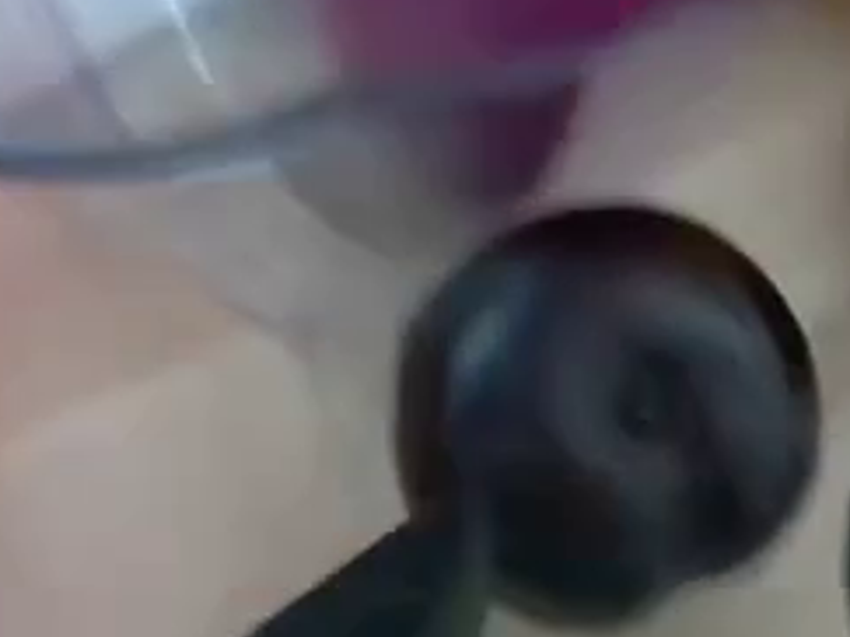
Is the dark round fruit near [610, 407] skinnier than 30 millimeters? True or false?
false
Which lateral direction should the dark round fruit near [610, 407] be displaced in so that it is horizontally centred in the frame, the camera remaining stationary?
left
